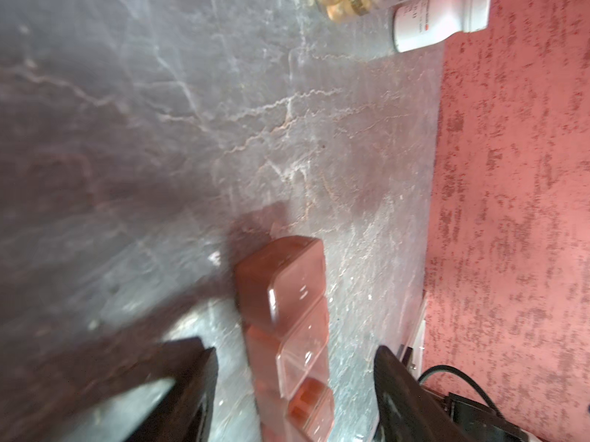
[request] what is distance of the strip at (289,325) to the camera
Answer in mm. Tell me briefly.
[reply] The camera is separated from the strip at (289,325) by 100 mm.
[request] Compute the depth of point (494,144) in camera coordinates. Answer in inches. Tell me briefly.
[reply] Point (494,144) appears at a camera distance of 20.6 in.
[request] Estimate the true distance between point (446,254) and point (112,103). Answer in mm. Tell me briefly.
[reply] A string stretched from point (446,254) to point (112,103) would measure 703 mm.
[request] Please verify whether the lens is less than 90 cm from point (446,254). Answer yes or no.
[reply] Yes.
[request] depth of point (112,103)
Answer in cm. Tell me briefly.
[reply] From where the picture was taken, point (112,103) is about 6.4 cm away.
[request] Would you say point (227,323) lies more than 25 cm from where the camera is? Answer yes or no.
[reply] No.
